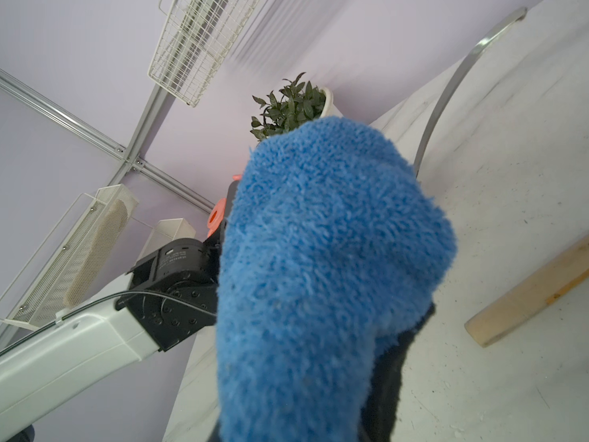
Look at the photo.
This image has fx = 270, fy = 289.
Question: Pixel <26, 182> farther than the blue fluffy rag at <319, 268> by?
Answer: about 58.5 cm

Question: Pixel <92, 189> farther than pixel <404, 32> by?
Answer: about 26.9 cm

Question: Pixel <582, 20> farther than pixel <445, 249> by?
Answer: about 27.2 cm

Question: Pixel <539, 175> farther than pixel <499, 366> by?
Answer: about 4.4 cm

